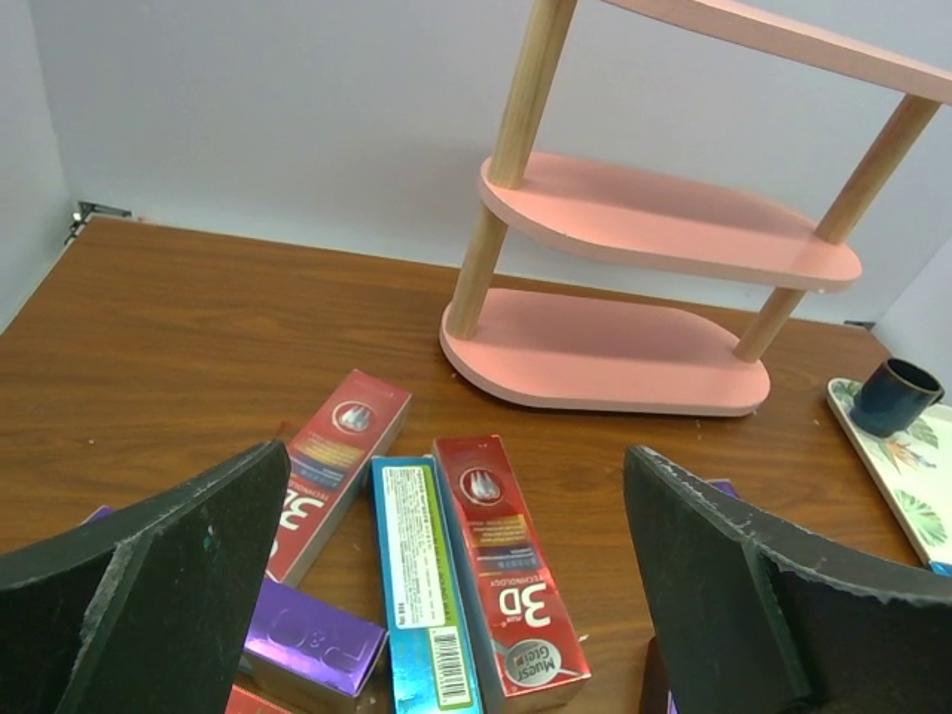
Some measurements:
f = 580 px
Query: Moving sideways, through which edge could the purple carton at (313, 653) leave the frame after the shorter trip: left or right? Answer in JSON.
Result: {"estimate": "left"}
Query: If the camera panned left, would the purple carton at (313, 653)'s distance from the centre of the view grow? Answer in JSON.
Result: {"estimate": "no"}
